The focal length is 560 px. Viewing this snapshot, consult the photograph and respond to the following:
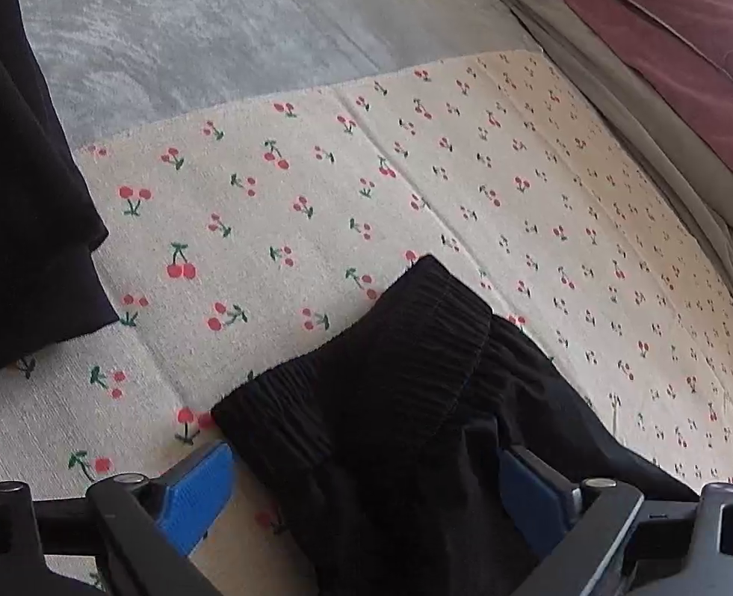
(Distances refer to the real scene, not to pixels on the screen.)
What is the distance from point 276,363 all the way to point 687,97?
1.996 feet

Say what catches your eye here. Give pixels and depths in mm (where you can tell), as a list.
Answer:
- black pants (398, 411)
- cherry-print sheet (382, 172): 315 mm

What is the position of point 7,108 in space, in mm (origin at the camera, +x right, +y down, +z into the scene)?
(-102, -56, 129)

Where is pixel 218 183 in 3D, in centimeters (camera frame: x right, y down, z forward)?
(-6.7, -5.2, 24.5)

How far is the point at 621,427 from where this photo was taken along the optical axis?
0.322m

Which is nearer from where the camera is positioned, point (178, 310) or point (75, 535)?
point (75, 535)

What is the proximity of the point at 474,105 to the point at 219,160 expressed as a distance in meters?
0.237

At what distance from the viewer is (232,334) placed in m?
0.214

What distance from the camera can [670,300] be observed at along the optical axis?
44.3cm

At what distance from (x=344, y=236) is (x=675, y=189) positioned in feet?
1.611

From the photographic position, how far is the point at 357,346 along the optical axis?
21.5cm

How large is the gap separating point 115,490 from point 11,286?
0.085 m

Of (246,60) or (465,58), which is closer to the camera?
(246,60)

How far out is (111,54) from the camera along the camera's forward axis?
0.241m

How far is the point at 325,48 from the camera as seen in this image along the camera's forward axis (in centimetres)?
34.7

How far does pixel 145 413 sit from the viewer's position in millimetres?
180

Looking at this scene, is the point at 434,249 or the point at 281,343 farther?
the point at 434,249

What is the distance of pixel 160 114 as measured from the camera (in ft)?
0.799
